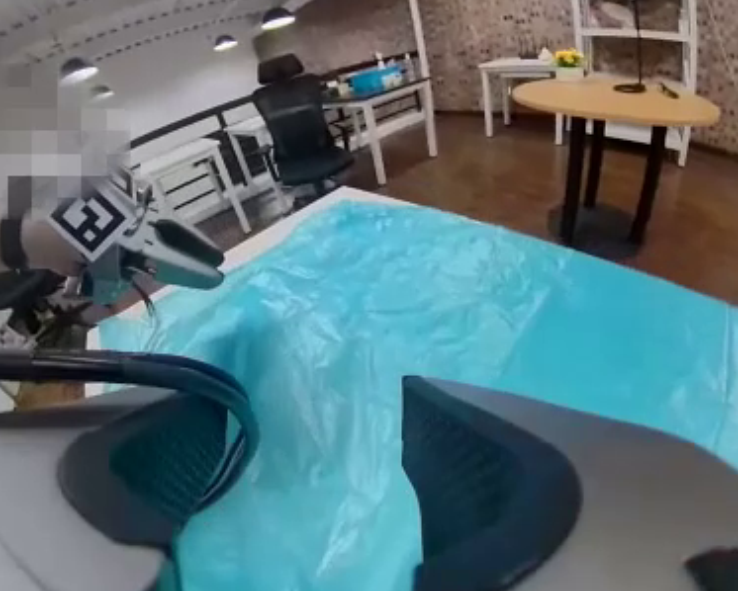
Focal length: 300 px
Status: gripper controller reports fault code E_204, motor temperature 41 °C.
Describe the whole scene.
A gripper's two jaws reach over a table covered with a crinkled turquoise plastic sheet, and another robotic gripper with a black-and-white square marker is at the left. Behind them is a room with a brown floor, a black office chair, white desks and a round wooden table. Dome-shaped lamps hang from the ceiling.
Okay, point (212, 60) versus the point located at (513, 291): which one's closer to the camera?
the point located at (513, 291)
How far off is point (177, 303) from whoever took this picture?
43.2 centimetres
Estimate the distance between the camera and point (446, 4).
262.2 centimetres
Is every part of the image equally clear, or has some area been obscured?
No, a patch at the upper left has been pixelated, and the rest looks slightly soft.
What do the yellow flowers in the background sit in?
The yellow flowers sit in a small white pot.
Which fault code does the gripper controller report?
The gripper controller reports fault code E_204.
